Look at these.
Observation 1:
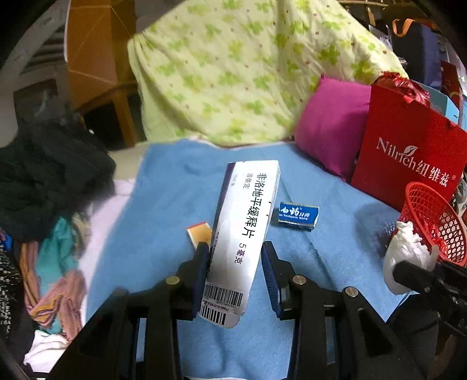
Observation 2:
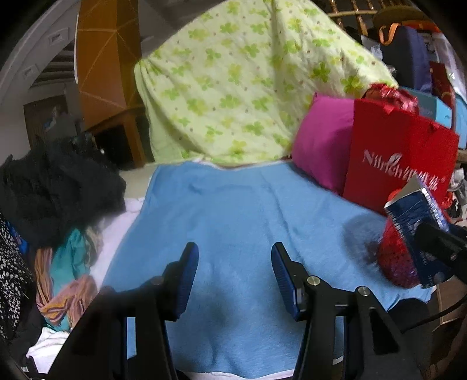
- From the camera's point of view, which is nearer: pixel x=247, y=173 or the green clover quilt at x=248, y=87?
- It looks like pixel x=247, y=173 is nearer.
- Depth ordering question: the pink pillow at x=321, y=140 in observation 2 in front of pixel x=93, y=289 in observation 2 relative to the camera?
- no
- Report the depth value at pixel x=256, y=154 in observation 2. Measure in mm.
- Approximately 963 mm.
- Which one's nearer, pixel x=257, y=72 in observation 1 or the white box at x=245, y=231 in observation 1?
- The white box at x=245, y=231 in observation 1 sits closer.
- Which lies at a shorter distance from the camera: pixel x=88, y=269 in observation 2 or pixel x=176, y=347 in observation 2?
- Pixel x=176, y=347 in observation 2, it seems.
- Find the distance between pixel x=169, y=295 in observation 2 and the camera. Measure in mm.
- 68 mm from the camera.
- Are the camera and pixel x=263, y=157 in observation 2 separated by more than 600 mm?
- yes
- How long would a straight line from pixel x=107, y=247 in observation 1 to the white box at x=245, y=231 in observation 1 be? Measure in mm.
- The distance is about 461 mm.
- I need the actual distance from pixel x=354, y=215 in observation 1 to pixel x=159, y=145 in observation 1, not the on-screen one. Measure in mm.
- The distance is about 770 mm.
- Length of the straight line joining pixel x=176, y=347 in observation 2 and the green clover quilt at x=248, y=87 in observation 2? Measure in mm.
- It's about 1208 mm.
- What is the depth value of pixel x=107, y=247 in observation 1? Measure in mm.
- Looks like 388 mm.
